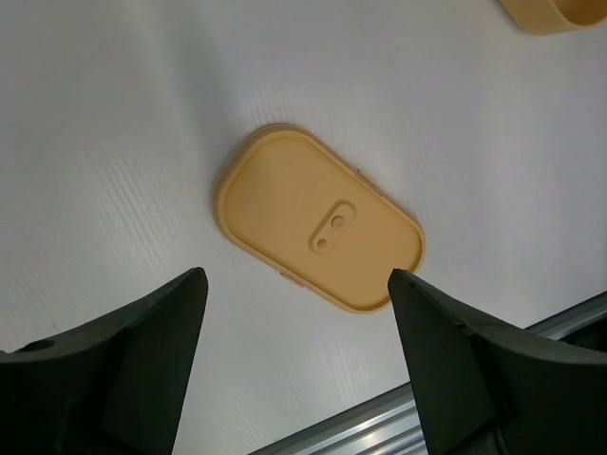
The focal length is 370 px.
Guess how far the point at <263, 111> is from the lens. In centimetres, please. Tell me briefly.
Answer:
The point at <263, 111> sits about 26.3 cm away.
Is the point at <460, 108> or the point at <363, 347> the nearer one? Tell me briefly.
Answer:
The point at <460, 108> is in front.
Estimate the depth separation of the point at <390, 433> relative to the point at <199, 382>. In centimetres, please. Tell me briefly.
Answer:
It's 8.5 cm deeper.
Which is further off, the point at <226, 410> or the point at <85, 381>? Tell me briefly.
Answer:
The point at <226, 410> is the farther one.
Checking: how far is the point at <460, 108> from the point at <263, 111>? In centimetres, please. Tell me briefly.
Answer:
Just about 16.3 cm.
